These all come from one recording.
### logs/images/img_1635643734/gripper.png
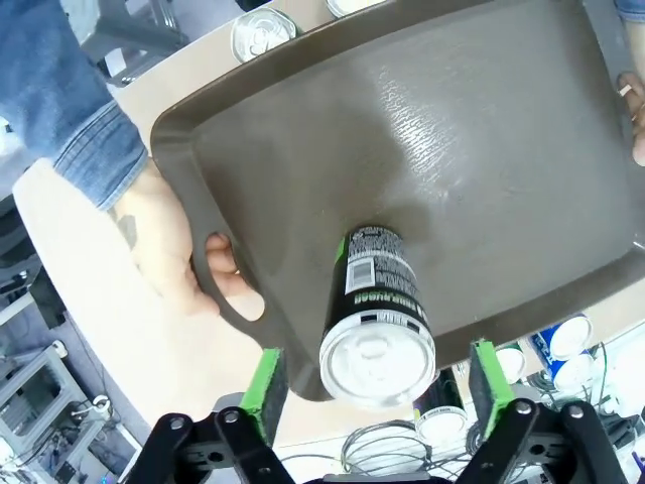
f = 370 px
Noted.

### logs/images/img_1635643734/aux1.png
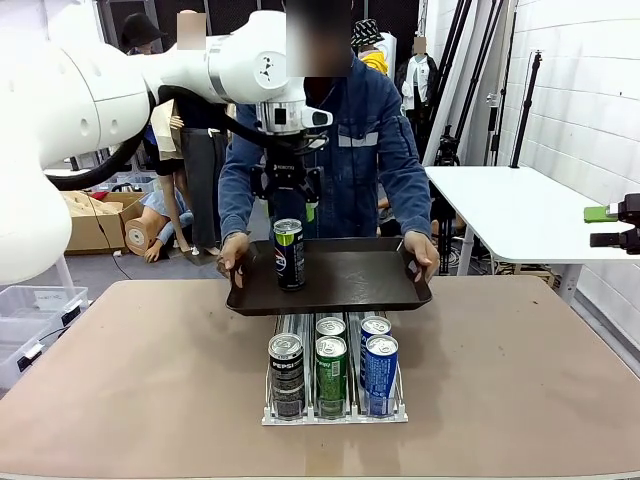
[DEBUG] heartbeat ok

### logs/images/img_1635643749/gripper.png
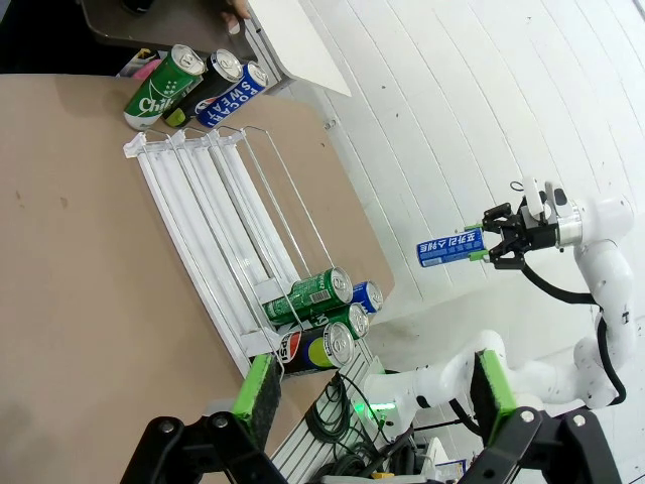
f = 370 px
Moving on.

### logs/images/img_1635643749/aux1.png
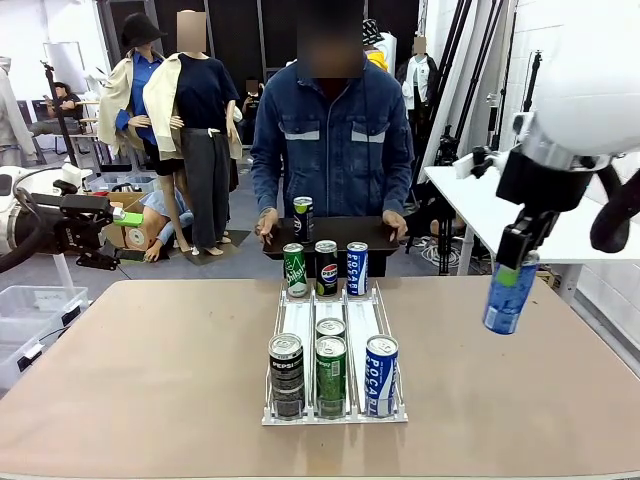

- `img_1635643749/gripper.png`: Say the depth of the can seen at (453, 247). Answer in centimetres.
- Around 65.2 cm.
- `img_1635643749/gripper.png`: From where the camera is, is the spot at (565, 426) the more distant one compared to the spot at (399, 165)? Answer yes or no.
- No.
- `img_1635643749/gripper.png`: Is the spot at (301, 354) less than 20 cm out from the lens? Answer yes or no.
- No.
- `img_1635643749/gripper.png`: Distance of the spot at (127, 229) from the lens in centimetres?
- Around 39.8 cm.
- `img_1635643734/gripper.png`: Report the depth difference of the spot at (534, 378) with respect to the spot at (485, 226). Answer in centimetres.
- Around 30.7 cm.
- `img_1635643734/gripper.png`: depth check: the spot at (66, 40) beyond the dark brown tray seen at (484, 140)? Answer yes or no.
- No.
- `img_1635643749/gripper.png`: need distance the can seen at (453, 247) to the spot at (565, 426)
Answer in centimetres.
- Around 60.3 cm.
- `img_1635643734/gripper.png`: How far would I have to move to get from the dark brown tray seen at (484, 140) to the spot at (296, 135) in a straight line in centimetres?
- Around 16.5 cm.
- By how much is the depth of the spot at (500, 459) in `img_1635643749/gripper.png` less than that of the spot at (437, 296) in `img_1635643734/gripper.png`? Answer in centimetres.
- 27.8 cm.
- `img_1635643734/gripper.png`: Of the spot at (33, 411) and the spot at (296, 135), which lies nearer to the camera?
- The spot at (296, 135).
